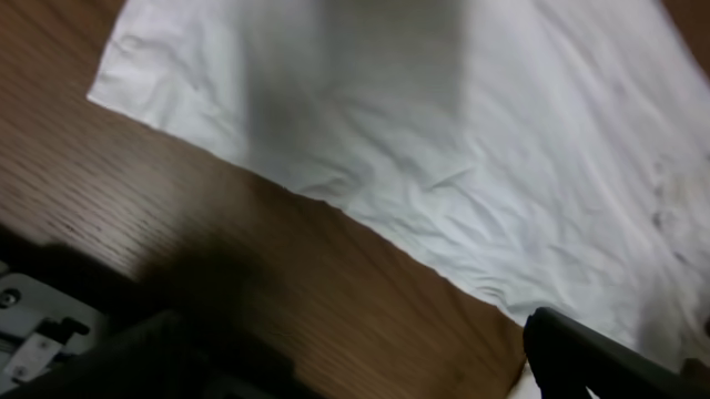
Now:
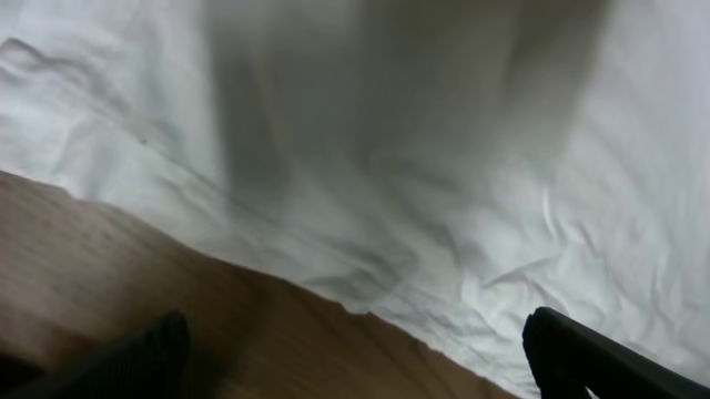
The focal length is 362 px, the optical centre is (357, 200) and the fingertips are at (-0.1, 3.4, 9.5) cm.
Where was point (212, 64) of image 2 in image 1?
[235, 42]
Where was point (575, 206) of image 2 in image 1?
[473, 129]
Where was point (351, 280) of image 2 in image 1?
[330, 186]
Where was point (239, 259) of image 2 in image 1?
[252, 168]
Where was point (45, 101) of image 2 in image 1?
[142, 65]
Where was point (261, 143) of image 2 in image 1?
[263, 89]
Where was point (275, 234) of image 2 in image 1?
[276, 153]
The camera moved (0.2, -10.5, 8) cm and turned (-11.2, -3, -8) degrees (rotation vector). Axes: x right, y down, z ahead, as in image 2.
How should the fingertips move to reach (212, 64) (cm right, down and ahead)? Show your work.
In image 1: (235, 42)
Lens distortion: small
With the camera's turn undone = (235, 42) rotated by (11.2, 3, 8) degrees = (273, -64)
Parallax in y = -64 - 64 = -128 px
Pixels from centre = -64 - 200 = -264 px
Depth = (focal length * move down - pixels from centre * move ahead) / parallax = (362 * (-10.5) - (-264) * 8) / (-128) = (-3801 - (-2112)) / (-128) = -1689 / (-128) = 13.2 cm
Right of the camera = (x - centre x) * depth / focal length = (212 - 357) * 13.2 / 362 = -5.3 cm
Down from the camera = (y - centre y) * depth / focal length = (64 - 200) * 13.2 / 362 = -5.0 cm
From the fingertips = (right, down, depth) - fingertips = (-5.3, -5.0, 13.2) - (-0.1, 3.4, 9.5) = (-5.2, -8.4, 3.7) cm
Between the fingers? no
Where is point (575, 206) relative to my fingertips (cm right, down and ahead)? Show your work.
In image 1: (473, 129)
Lens distortion: small
With the camera's turn undone = (473, 129) rotated by (11.2, 3, 8) degrees = (516, 70)
Parallax in y = 70 - 206 = -136 px
Pixels from centre = 70 - 200 = -130 px
Depth = (focal length * move down - pixels from centre * move ahead) / parallax = (362 * (-10.5) - (-130) * 8) / (-136) = (-3801 - (-1040)) / (-136) = -2761 / (-136) = 20.3 cm
Right of the camera = (x - centre x) * depth / focal length = (575 - 357) * 20.3 / 362 = 12.2 cm
Down from the camera = (y - centre y) * depth / focal length = (206 - 200) * 20.3 / 362 = 0.3 cm
From the fingertips = (right, down, depth) - fingertips = (12.2, 0.3, 20.3) - (-0.1, 3.4, 9.5) = (12.3, -3.1, 10.8) cm
Between the fingers? no
